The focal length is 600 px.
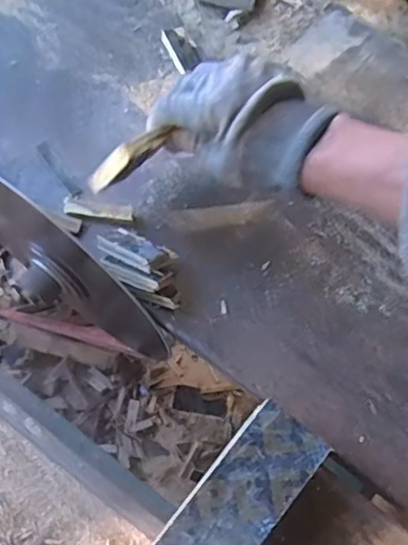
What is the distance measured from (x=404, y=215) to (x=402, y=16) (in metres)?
1.467

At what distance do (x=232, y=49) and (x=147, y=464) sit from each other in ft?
1.896

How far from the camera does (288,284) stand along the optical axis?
0.564m

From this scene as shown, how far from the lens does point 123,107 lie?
62.9 cm

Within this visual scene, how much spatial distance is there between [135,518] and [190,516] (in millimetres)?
113

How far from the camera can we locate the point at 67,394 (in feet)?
3.060

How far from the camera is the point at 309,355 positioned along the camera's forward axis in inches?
21.35

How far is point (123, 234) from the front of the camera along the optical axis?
1.826 feet

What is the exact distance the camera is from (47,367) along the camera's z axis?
95.9 centimetres

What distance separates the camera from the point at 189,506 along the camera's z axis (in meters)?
0.426

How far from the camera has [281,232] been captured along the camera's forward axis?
585 mm

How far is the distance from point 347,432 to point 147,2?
18.88 inches

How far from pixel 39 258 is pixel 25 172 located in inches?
3.11

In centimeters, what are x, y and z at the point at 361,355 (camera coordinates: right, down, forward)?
(14.3, 7.8, 54.3)

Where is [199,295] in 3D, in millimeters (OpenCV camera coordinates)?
(-4, 24, 548)

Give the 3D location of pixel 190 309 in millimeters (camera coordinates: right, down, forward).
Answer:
(-13, 35, 539)

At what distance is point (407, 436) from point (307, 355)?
0.375ft

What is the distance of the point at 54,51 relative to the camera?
2.116 ft
